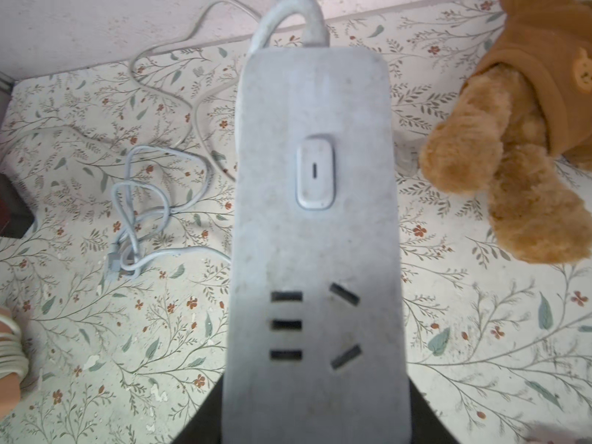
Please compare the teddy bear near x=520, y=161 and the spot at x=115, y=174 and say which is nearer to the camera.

teddy bear near x=520, y=161

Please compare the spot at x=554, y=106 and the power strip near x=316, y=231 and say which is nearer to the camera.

power strip near x=316, y=231

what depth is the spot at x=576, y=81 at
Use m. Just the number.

0.207

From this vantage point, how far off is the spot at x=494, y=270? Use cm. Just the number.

26.6

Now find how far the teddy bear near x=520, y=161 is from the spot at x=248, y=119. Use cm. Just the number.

25.8

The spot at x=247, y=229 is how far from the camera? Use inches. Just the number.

2.7

